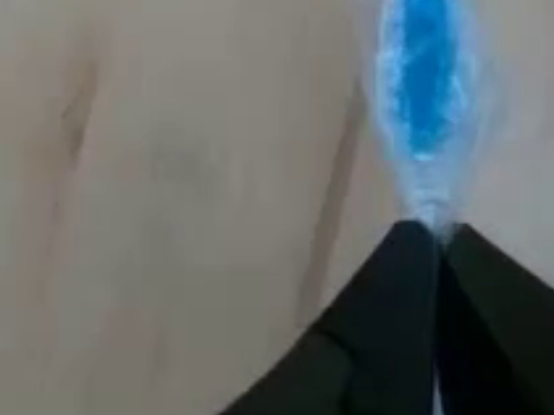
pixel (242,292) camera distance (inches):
5.4
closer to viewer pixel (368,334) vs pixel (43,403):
pixel (368,334)
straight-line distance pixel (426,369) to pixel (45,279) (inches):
3.2
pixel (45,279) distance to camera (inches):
5.4
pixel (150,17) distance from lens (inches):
5.4
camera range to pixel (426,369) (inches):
2.8
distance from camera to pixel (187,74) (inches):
5.4
